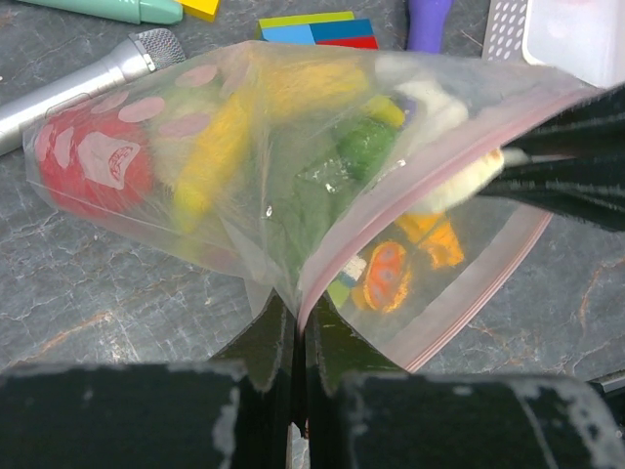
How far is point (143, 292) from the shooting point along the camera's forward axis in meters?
0.348

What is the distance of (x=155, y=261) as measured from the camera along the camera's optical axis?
355 mm

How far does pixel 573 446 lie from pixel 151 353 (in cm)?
35.5

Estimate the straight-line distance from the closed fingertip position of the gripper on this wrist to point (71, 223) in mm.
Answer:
275

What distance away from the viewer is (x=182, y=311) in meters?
0.354

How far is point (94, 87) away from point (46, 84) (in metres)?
0.037

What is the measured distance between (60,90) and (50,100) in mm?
11

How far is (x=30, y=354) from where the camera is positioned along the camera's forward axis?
12.55 inches

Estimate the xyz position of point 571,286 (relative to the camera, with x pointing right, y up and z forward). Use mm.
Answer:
(286, -58, 467)

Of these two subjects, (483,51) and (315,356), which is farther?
(483,51)

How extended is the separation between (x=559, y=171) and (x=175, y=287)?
300mm

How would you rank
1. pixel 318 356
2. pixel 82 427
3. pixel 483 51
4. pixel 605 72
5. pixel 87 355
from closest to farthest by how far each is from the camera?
1. pixel 82 427
2. pixel 318 356
3. pixel 87 355
4. pixel 483 51
5. pixel 605 72

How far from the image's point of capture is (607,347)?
46.7 cm

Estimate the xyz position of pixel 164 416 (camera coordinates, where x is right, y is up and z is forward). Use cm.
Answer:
(-1.1, -1.3, 3.1)

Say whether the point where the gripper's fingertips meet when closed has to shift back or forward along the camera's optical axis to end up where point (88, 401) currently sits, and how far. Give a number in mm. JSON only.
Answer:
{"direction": "back", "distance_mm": 118}

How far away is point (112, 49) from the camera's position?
13.44 inches

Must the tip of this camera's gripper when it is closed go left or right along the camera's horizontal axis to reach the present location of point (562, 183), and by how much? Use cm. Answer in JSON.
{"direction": "right", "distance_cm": 8.7}

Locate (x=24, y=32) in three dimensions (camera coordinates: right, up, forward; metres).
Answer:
(-0.248, 0.174, 0.357)

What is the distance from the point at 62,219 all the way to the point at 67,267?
0.040m

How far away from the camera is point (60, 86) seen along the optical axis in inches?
12.93

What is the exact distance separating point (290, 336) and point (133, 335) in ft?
0.949

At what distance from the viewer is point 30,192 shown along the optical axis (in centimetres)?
33.8

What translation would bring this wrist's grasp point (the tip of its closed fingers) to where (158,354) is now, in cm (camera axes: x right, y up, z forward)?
(-12.2, -7.9, 19.4)

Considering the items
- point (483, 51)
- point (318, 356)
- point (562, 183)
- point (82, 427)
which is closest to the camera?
point (82, 427)

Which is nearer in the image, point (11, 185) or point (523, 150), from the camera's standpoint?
point (523, 150)

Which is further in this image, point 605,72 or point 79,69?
point 605,72

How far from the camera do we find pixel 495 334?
430mm
